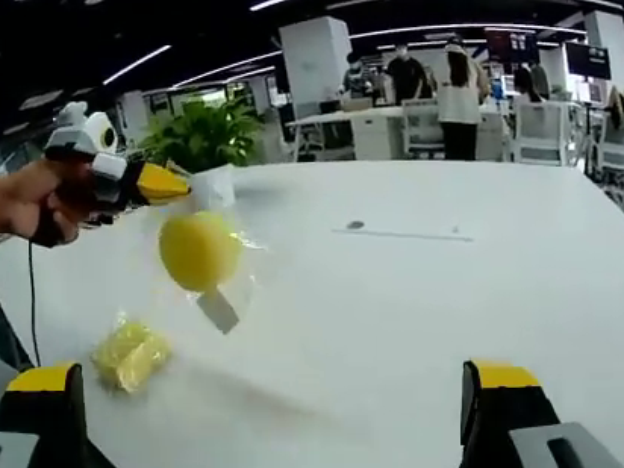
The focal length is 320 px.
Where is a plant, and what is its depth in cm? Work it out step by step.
Pixel: (205, 138)
Opposite edges: (199, 101), (201, 170)
Apparent size = √((201 - 199)² + (170 - 101)²) = 69 px
True size ≈ 18.8 cm
Depth = focal length · true size / apparent size = 320 · 18.8 / 69 = 87.2 cm
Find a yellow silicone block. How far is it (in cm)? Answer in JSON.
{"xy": [131, 353], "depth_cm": 34.7}
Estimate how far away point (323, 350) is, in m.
0.355
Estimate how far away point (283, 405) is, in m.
0.291
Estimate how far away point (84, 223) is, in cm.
31.9
